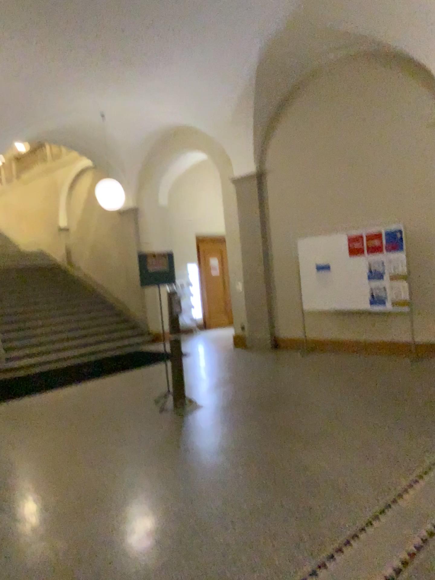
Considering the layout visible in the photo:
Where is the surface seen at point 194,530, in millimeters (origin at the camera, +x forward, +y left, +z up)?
(2762, 124, -1407)

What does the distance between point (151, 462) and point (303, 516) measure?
1430mm

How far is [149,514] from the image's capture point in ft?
9.80

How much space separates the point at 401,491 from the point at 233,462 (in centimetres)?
122

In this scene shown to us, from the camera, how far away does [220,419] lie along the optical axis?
4.77 m

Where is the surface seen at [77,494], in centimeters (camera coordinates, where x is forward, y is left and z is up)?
(335, 97, -146)

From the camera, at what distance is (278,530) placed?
269 centimetres

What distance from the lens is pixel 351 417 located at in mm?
4477

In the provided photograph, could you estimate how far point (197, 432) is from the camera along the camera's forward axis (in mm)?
4430

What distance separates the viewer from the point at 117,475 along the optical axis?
3.61 metres

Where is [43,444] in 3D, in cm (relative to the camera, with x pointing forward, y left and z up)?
(443, 159, -147)

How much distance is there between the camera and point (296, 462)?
3596 millimetres

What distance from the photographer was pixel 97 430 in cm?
472

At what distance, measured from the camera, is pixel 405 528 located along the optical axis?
8.68 ft
